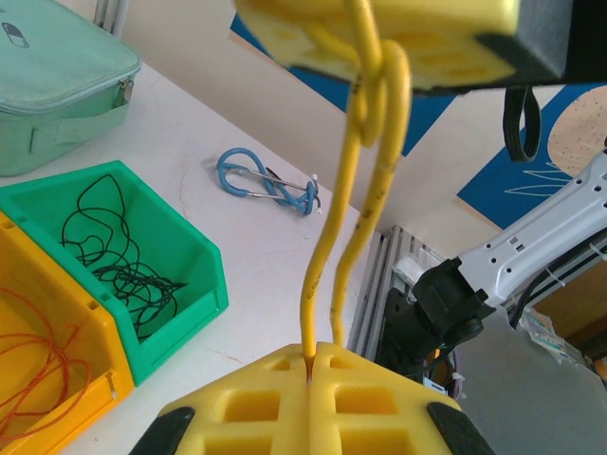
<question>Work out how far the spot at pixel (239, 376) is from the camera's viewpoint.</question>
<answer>7.5 cm.</answer>
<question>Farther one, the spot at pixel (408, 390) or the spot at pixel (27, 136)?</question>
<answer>The spot at pixel (27, 136).</answer>
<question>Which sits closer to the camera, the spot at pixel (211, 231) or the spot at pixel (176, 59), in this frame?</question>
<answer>The spot at pixel (211, 231).</answer>
